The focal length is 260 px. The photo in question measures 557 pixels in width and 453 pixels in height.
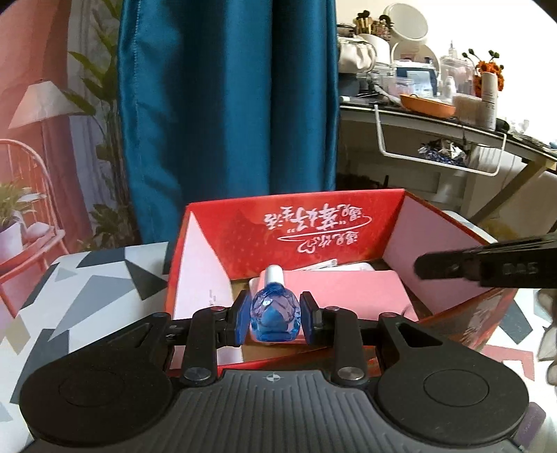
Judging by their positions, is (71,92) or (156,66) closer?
(156,66)

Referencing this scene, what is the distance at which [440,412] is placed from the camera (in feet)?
0.129

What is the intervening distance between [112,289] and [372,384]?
40.3cm

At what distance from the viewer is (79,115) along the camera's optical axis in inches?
23.48

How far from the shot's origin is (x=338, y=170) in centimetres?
96.3

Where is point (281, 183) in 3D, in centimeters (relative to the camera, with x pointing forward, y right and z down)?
(48.9, 1.4, -9.9)

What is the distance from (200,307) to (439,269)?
18.0cm

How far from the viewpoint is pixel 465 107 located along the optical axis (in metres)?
0.471

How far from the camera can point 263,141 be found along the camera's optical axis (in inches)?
16.30

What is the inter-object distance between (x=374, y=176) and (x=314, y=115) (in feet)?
2.399

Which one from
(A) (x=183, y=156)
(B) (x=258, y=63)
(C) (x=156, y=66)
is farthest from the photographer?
(A) (x=183, y=156)

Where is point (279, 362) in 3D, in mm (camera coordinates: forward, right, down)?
(113, 3, 60)

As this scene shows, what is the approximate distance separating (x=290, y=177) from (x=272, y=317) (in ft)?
1.243

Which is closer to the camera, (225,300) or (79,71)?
(225,300)

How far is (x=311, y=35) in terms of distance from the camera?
348mm

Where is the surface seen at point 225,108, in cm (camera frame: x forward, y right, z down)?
(34.9, -7.2, -18.8)

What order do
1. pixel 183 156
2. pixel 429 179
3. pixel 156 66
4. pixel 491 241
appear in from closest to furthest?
pixel 156 66 < pixel 183 156 < pixel 491 241 < pixel 429 179

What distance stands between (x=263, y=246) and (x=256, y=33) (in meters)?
0.314

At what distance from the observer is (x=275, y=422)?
0.044 meters

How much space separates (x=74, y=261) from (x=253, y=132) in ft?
1.396

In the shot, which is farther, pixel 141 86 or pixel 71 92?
pixel 71 92

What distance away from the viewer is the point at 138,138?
34.8 centimetres

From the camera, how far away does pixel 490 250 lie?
10.7 cm
